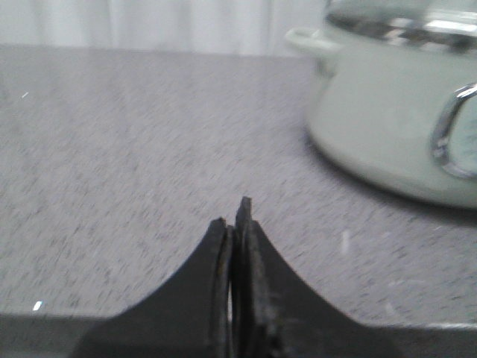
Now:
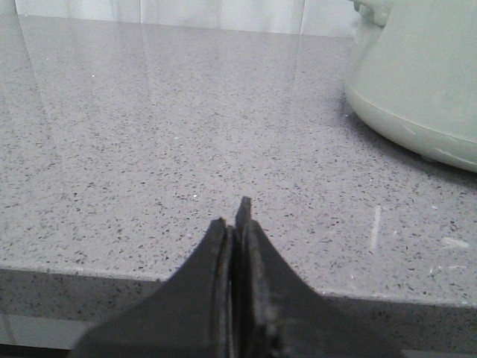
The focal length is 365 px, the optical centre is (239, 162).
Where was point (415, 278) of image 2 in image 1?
[368, 303]
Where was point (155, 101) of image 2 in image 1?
[133, 136]
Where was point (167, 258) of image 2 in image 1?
hidden
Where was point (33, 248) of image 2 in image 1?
[31, 295]
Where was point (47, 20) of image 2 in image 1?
[20, 49]
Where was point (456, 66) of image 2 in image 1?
[398, 111]
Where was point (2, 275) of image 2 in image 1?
[4, 324]
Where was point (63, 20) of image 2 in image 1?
[37, 49]
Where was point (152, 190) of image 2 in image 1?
[135, 231]
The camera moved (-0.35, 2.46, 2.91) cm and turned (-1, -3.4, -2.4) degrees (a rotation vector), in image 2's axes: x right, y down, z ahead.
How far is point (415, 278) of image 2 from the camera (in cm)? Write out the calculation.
Same point in image 1: (368, 303)
Lens distortion: small
With the camera's turn undone = (368, 303) rotated by (1, 3.4, 2.4) degrees = (386, 305)
Shift in x = 386 - 415 = -29 px
Pixels from centre = 386 - 239 = 147 px
Depth = (focal length * move right - pixels from centre * move ahead) / shift = (365 * (-0.35) - 147 * 2.91) / (-29) = (-127.75 - 427.77) / (-29) = -555.52 / (-29) = 19.2 cm
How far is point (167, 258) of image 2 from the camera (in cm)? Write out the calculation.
Same point in image 1: hidden, so can't triangulate
Estimated depth ≈ 19.4 cm
